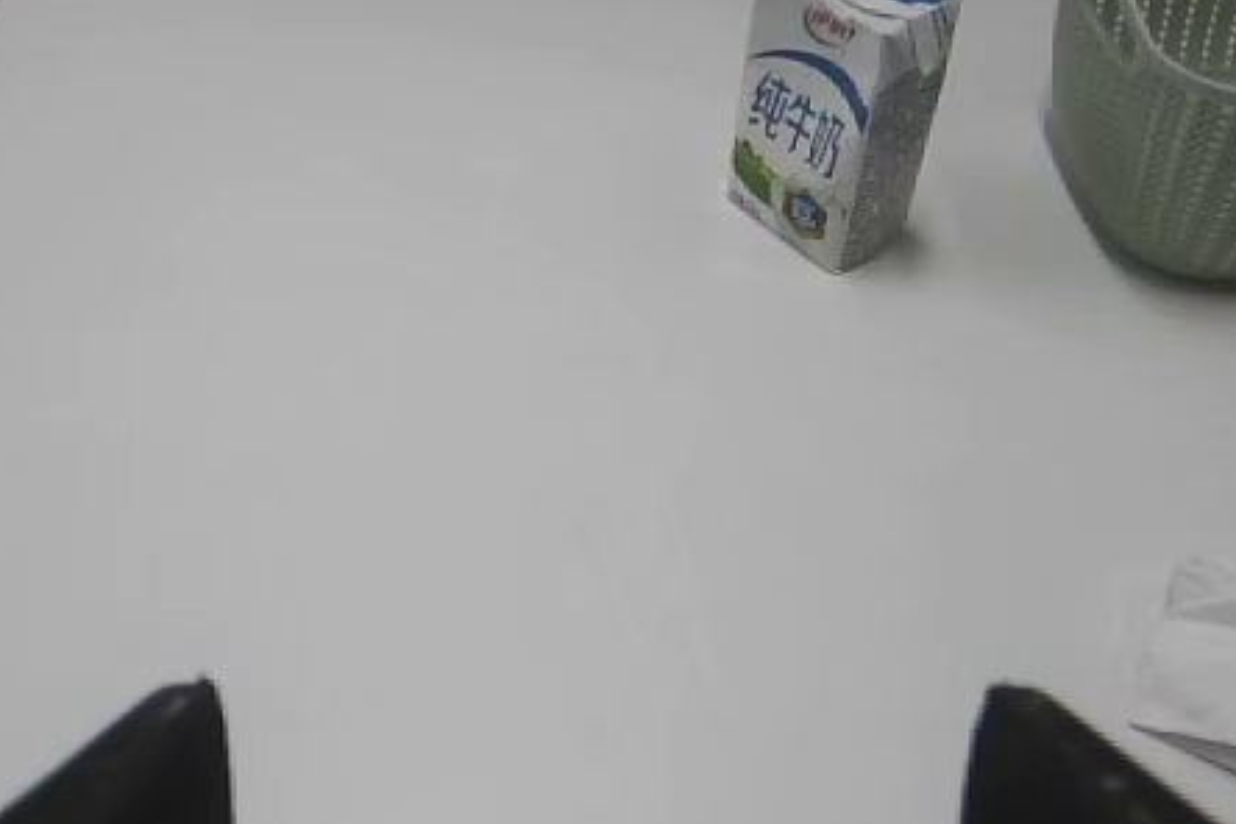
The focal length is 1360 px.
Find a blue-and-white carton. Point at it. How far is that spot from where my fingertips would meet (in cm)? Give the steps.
Where the fingertips would meet: pixel (596, 794), depth ~ 12.0 cm
Blue-and-white carton: pixel (850, 34), depth ~ 46.1 cm
Forward = object depth - fingertip depth = 46.1 - 12.0 = 34.1 cm
Right of the fingertips ~ 9.2 cm
Down from the fingertips ~ -16.4 cm
Straight-line distance = sqrt(forward**2 + right**2 + down**2) = sqrt(34.1**2 + 9.2**2 + (-16.4)**2) = 38.9 cm
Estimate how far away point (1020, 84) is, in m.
0.605
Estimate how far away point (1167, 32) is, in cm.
58.1
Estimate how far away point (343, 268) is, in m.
0.524
